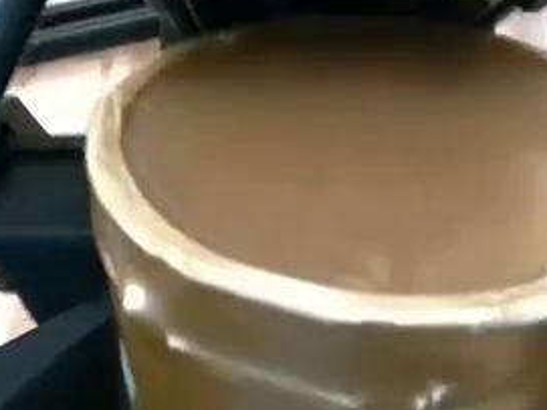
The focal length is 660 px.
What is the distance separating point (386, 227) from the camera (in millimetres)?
60

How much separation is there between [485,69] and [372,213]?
0.027 m

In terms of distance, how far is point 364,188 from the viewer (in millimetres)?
64

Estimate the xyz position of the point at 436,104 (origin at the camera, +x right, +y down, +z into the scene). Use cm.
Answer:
(1.8, -1.1, 7.2)

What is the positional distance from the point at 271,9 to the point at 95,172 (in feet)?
0.101

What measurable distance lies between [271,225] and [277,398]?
0.015 meters

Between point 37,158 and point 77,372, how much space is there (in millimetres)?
51

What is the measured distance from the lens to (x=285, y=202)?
63 mm

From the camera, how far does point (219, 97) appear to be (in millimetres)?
73

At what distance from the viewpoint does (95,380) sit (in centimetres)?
8.9

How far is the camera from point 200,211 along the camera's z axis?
6.2cm

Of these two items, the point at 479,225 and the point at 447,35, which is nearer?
the point at 479,225

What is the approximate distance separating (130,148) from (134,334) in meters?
0.019

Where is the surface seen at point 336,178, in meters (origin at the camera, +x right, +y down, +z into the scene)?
(0.006, -0.003, 0.065)

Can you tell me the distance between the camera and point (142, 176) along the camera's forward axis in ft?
0.214

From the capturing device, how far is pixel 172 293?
0.056 m

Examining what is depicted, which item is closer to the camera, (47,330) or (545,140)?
(545,140)

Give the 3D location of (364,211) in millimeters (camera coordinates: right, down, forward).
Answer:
(9, 1, 62)

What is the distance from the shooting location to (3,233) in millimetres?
111

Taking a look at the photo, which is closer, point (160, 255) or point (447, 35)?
point (160, 255)

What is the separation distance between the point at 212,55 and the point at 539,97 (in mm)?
38
